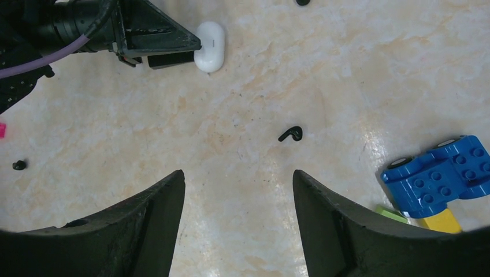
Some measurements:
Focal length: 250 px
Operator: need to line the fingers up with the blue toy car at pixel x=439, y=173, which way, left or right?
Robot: right
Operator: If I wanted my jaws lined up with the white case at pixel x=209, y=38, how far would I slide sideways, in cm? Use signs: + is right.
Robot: -4
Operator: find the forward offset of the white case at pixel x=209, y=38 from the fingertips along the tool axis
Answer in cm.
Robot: 23
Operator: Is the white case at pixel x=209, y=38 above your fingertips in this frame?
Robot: yes
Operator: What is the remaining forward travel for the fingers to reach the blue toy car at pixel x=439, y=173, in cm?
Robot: 5
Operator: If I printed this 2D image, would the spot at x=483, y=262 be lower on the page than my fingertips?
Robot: yes
